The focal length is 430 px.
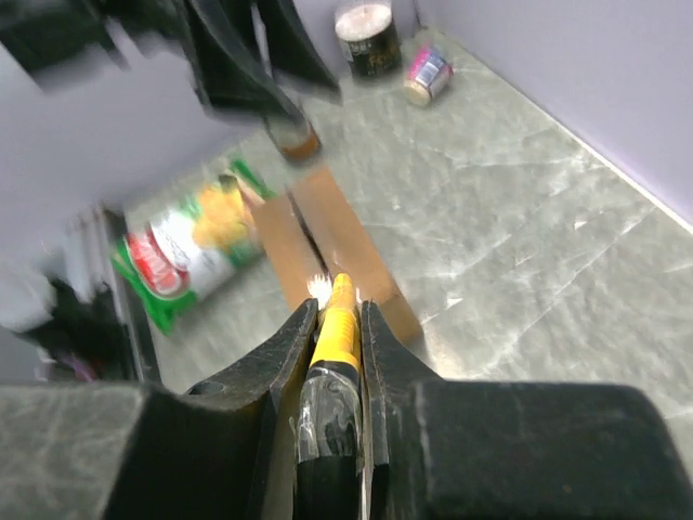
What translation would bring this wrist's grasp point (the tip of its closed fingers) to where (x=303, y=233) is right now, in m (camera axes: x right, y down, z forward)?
(-0.054, -0.047, 0.348)

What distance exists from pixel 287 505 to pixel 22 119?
32.04 inches

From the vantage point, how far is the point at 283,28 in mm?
348

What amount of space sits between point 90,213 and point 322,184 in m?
0.571

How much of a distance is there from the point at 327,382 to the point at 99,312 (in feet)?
2.434

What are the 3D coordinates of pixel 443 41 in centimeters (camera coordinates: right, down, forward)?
(16.7, -40.6, 79.6)

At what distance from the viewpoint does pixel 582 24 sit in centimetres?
50.4

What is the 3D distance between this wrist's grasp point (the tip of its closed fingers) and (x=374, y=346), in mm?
49

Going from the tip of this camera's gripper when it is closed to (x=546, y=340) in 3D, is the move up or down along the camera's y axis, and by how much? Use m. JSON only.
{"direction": "down", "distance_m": 0.080}

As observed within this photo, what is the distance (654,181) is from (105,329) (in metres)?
0.820

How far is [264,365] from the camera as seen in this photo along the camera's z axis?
89mm

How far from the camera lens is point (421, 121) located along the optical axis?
0.718 m

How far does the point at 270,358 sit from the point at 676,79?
1.738ft

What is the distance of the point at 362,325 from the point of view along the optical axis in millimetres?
122

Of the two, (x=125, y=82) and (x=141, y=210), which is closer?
(x=125, y=82)

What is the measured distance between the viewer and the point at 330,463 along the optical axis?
8.2cm

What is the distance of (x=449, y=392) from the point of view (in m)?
0.034

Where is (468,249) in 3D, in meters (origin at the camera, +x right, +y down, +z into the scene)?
(0.157, -0.011, 0.587)

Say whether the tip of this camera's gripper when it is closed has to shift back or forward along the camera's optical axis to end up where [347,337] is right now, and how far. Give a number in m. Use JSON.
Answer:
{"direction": "back", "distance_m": 0.036}

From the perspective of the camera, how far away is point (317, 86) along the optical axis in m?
0.367

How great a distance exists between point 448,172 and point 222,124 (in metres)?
0.449

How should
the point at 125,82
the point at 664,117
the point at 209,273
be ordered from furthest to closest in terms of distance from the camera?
the point at 125,82 → the point at 209,273 → the point at 664,117

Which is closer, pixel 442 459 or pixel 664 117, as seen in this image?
pixel 442 459

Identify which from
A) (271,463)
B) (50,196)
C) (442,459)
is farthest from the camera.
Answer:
(50,196)

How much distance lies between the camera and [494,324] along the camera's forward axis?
0.530 meters

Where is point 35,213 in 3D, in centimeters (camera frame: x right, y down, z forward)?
(-59.6, -8.1, 78.5)

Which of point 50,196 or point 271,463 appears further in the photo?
point 50,196
